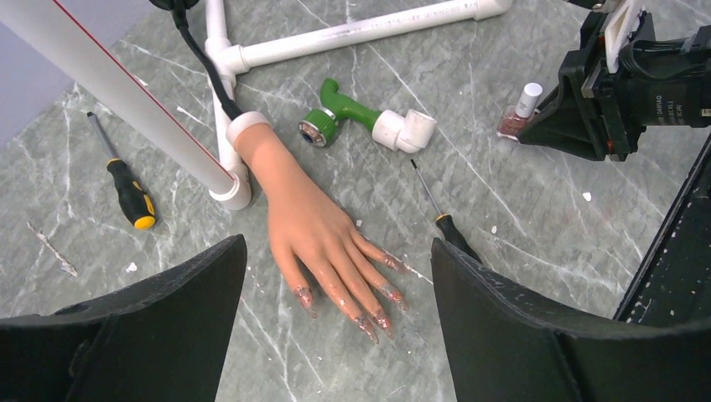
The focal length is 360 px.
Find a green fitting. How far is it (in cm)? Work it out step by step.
Pixel: (339, 108)
Endpoints: (324, 146), (352, 99)
Apparent size = sqrt((352 - 324)^2 + (146 - 99)^2) = 55 px
Physical size ≈ 6.5 cm
Depth = focal length * physical size / apparent size = 360 * 6.5 / 55 = 42.5 cm
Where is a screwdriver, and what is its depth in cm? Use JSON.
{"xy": [134, 200], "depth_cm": 40.0}
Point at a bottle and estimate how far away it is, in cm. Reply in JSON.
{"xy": [519, 113], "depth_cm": 34.2}
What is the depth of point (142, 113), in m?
0.23
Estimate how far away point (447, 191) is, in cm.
39.8
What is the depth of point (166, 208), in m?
0.42
